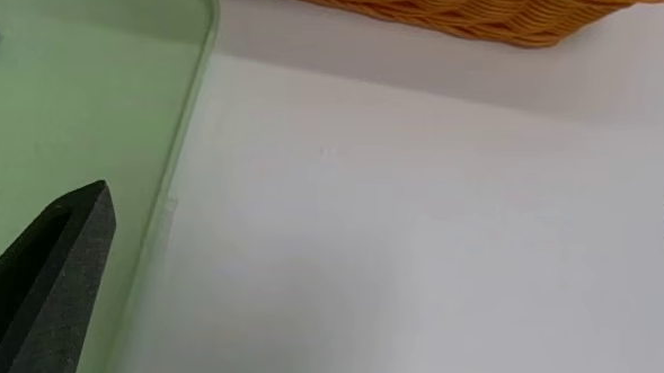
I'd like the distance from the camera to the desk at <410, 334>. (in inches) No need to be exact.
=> 12 in.
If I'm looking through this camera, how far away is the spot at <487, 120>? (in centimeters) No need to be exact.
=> 37 cm.
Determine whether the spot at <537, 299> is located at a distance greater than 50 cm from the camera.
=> No.
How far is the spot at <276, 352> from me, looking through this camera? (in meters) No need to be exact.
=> 0.31 m.
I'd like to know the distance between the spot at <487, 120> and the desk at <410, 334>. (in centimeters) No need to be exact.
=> 12 cm.
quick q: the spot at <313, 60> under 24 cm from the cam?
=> No.
